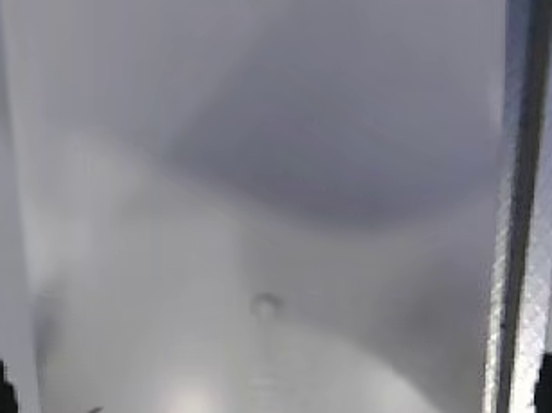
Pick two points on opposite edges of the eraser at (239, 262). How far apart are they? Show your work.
True size ≈ 6.3 cm
Endpoints: (27, 262), (491, 262)
Size in the image = 491 - 27 = 464 px
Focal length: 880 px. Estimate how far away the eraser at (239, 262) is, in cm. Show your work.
Depth = focal length · true size / size in the image = 880 · 6.3 / 464 = 11.9 cm
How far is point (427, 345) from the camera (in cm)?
12.5
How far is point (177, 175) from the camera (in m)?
0.116
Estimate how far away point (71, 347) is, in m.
0.121
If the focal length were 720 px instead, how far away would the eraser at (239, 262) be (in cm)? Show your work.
Depth = focal length · true size / size in the image = 720 · 6.3 / 464 = 9.8 cm
